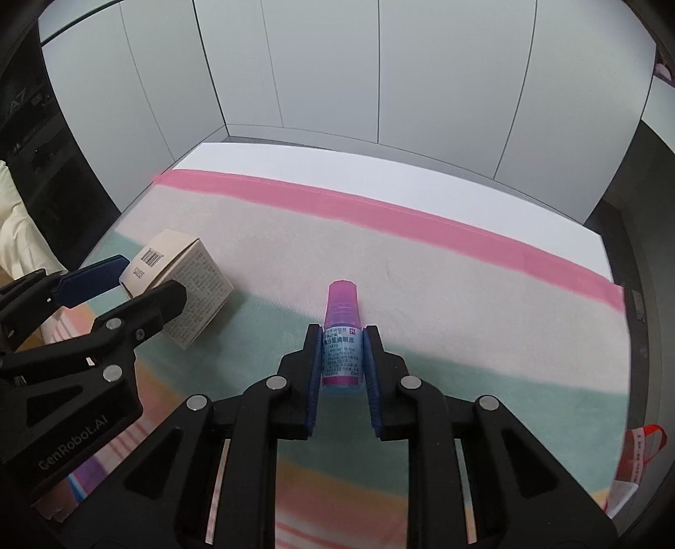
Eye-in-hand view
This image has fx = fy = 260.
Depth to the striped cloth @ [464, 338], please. Looks like 5.6 in.
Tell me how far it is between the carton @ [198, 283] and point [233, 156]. My estimate is 8.2 in.
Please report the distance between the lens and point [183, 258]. Around 4.5 in.
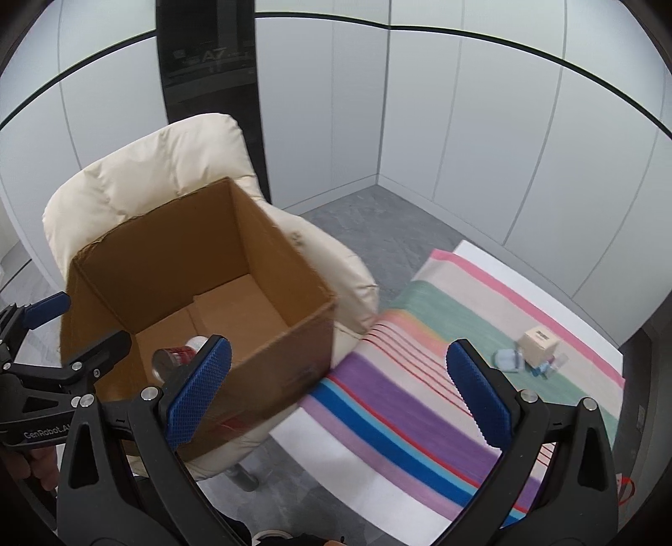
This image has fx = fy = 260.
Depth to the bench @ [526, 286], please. Looks like 17.5 in.
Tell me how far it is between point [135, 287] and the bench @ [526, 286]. My estimate is 29.6 in.
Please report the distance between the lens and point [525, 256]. Around 40.0 in.
